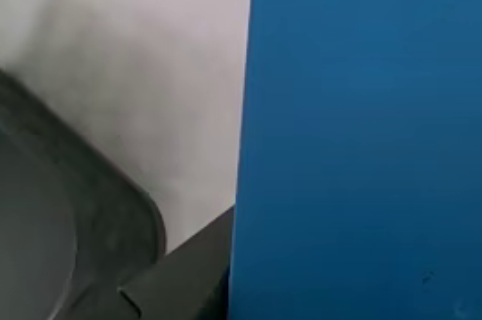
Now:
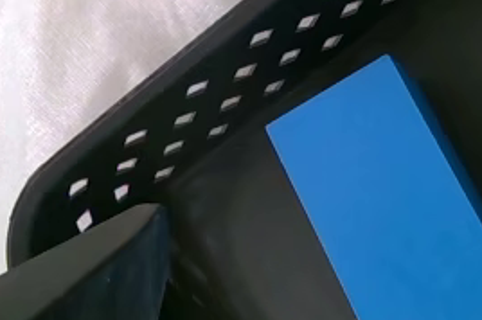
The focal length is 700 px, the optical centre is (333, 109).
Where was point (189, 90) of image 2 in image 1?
out of view
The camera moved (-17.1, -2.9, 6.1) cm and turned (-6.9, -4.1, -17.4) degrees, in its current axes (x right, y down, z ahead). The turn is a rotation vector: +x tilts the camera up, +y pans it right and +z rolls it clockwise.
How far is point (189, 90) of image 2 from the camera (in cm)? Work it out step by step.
Match in image 1: out of view, so can't triangulate
Estimated depth ≈ 19.4 cm
